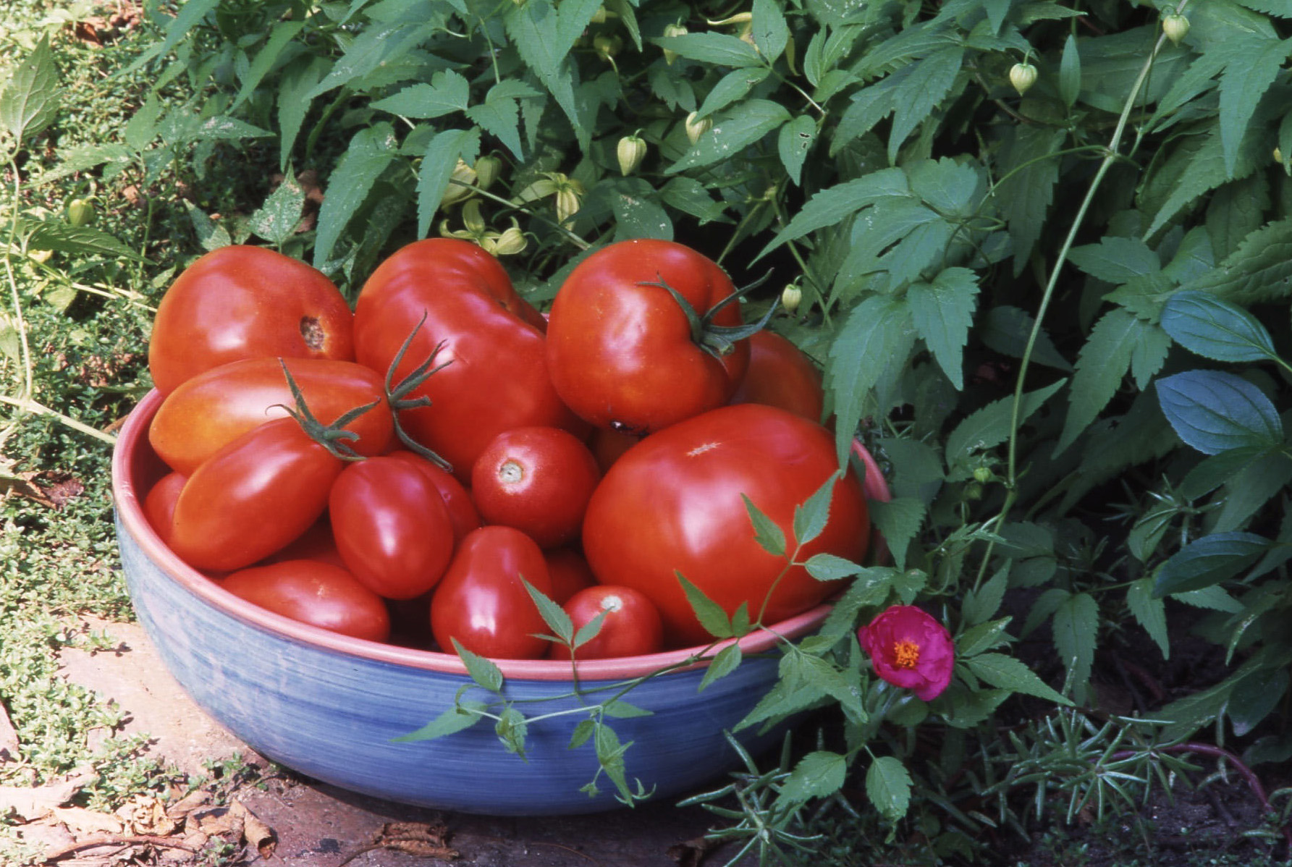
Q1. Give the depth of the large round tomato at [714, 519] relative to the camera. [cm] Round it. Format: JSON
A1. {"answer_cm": 72}

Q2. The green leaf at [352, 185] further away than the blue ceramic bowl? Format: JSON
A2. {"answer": true}

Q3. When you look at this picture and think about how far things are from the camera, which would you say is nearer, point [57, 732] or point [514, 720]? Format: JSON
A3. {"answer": "point [514, 720]"}

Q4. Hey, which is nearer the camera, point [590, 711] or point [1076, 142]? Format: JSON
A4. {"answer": "point [590, 711]"}

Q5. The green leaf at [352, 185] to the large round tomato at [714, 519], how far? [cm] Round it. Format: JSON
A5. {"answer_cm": 29}

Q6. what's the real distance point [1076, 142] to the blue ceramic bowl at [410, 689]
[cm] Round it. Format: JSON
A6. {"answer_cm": 37}

